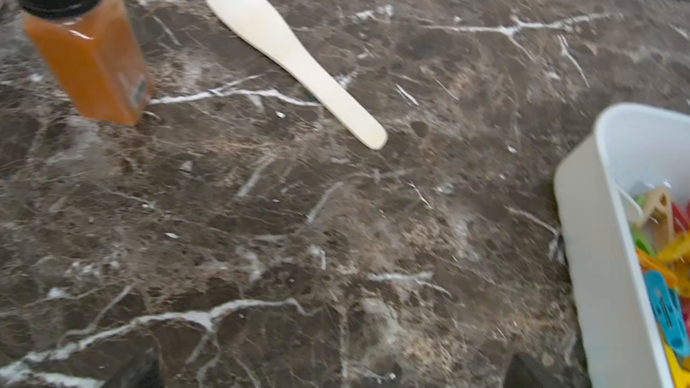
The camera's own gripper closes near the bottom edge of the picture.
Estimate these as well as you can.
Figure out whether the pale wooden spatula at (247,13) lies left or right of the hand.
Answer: Left.
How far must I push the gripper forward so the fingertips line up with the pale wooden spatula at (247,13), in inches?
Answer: 12.0 in.
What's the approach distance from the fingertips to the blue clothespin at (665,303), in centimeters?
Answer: 11.6 cm.
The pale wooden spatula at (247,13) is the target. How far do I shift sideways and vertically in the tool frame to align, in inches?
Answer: Left 3.1 in and up 2.2 in.
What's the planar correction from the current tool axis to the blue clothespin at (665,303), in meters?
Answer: Right 0.226 m and down 0.097 m.
